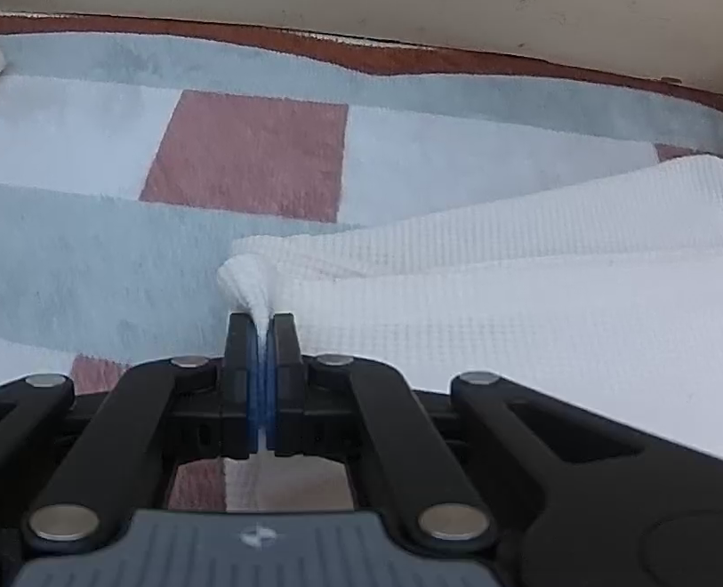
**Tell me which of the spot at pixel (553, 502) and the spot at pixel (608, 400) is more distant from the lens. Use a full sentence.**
In this photo, of the spot at pixel (553, 502) and the spot at pixel (608, 400), the more distant one is the spot at pixel (608, 400).

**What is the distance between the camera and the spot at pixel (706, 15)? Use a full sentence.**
The estimated depth of the spot at pixel (706, 15) from the camera is 279 mm.

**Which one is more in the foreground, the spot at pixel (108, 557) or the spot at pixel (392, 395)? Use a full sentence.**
Between the spot at pixel (108, 557) and the spot at pixel (392, 395), the lens is nearest to the spot at pixel (108, 557).

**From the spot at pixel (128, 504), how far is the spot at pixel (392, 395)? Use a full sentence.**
As the crow flies, the spot at pixel (128, 504) to the spot at pixel (392, 395) is 45 mm.

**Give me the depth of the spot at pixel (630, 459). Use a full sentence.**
Along the camera's viewing axis, the spot at pixel (630, 459) is 75 mm out.

